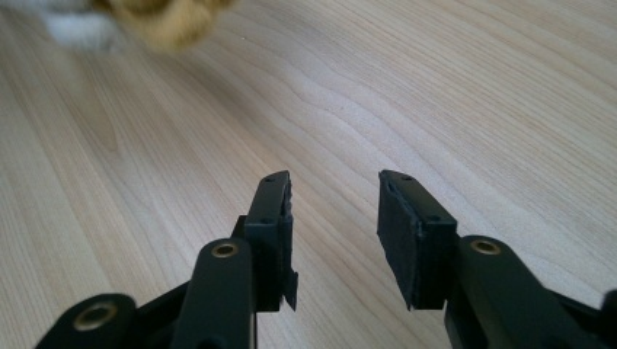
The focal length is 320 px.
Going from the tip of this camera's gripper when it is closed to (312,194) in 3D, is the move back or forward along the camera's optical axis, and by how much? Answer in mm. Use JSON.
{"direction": "forward", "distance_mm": 54}

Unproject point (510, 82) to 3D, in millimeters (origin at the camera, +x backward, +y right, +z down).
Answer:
(-174, 112, -51)

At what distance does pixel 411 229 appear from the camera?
2.91 inches

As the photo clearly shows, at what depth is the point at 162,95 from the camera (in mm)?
210

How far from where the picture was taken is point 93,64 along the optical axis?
9.18 inches

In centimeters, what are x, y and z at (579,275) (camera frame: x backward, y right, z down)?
(-13.4, 11.6, 4.3)

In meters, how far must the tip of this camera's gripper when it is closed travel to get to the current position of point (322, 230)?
0.050

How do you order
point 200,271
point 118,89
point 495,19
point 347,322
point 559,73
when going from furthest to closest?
point 118,89 → point 495,19 → point 559,73 → point 347,322 → point 200,271

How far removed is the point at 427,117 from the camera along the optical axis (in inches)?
6.84

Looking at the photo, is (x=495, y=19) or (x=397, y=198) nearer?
(x=397, y=198)

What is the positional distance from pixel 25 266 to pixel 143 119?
0.345 ft

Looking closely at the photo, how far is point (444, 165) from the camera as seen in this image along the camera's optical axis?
0.162 metres

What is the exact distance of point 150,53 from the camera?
22.9 centimetres

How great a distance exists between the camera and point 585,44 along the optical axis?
0.577ft

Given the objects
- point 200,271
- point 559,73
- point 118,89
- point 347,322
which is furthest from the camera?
point 118,89

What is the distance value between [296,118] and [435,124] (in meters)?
0.078

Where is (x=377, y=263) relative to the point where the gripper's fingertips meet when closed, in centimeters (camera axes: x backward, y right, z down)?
(-3.5, 2.4, 3.5)

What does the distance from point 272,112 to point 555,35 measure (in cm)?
17.0

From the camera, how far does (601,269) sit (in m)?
0.133

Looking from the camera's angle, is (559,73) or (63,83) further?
(63,83)

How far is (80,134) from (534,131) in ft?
0.891

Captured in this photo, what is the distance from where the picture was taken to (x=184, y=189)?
17.9 centimetres

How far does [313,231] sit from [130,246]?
100 mm

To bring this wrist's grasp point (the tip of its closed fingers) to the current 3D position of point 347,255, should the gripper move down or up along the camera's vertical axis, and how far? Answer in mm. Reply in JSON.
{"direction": "down", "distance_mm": 32}

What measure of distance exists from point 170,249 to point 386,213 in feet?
0.402

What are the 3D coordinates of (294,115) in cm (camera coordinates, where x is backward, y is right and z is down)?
(-18.7, -0.8, -3.5)

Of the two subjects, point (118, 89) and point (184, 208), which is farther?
point (118, 89)
